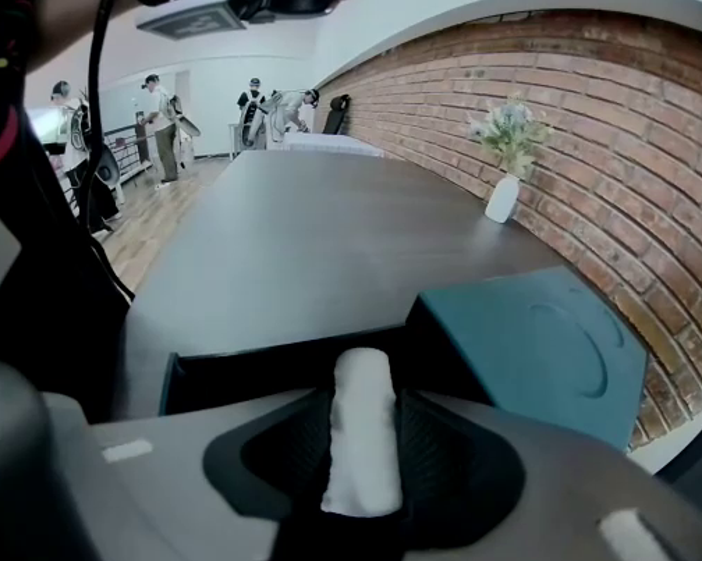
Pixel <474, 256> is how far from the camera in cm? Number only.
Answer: 29.7
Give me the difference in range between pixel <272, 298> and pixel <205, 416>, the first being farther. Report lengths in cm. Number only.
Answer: 13.0
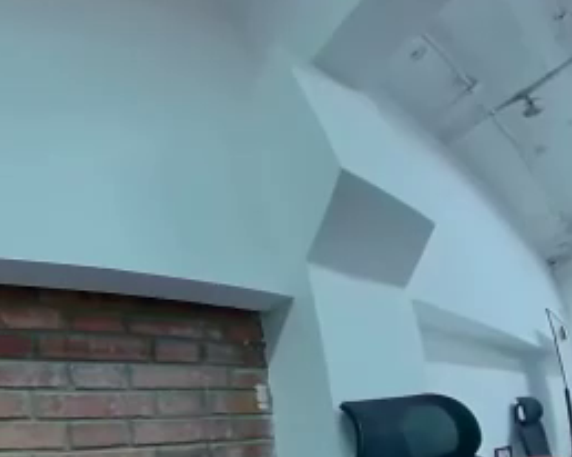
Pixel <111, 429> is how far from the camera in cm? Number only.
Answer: 46.3
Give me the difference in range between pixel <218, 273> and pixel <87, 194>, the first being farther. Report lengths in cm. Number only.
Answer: 9.0
